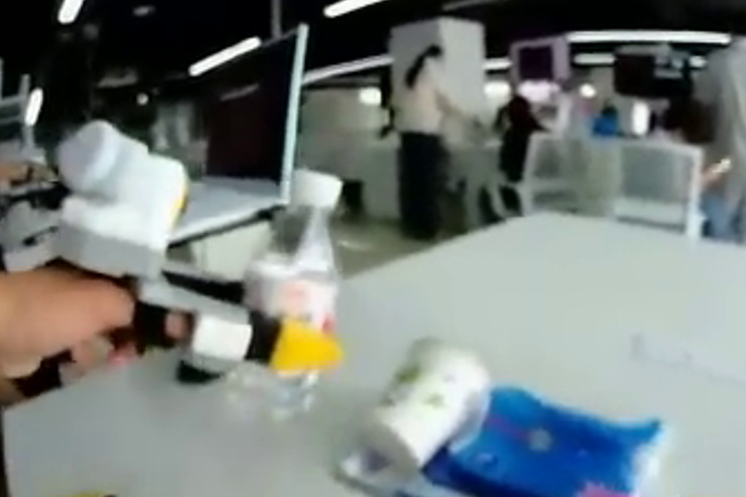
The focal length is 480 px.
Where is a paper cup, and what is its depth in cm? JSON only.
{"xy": [435, 406], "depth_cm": 31.6}
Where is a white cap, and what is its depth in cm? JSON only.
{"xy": [314, 189], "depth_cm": 28.9}
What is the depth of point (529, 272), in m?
0.732
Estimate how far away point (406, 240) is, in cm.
386.6
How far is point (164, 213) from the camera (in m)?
0.229
